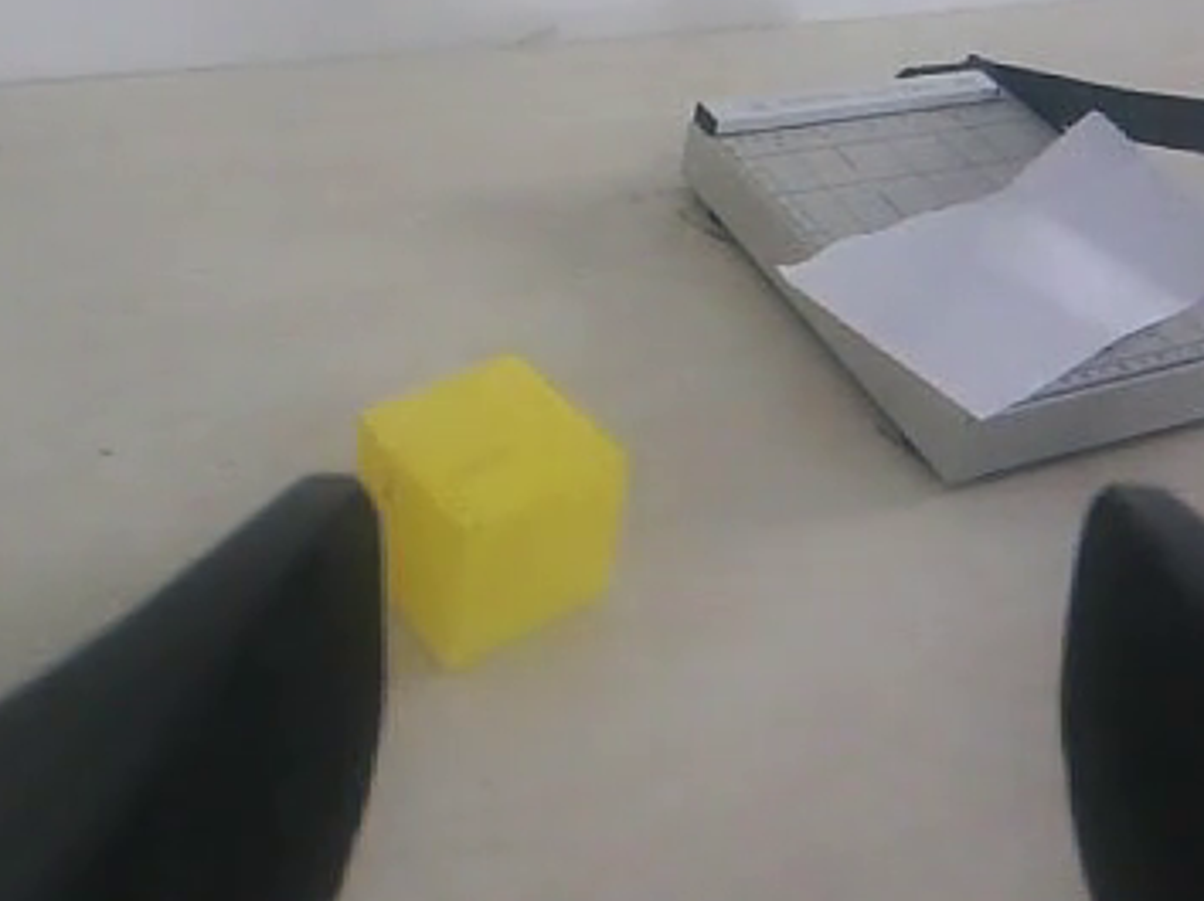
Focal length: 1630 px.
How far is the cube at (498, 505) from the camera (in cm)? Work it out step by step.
True size ≈ 8.7 cm
Opposite edges: (448, 379), (548, 628)
Apparent size = √((548 - 448)² + (628 - 379)²) = 268 px
Distance = focal length · true size / apparent size = 1630 · 8.7 / 268 = 52.9 cm
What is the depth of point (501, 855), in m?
0.46
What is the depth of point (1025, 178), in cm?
74.7
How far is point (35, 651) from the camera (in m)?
0.49
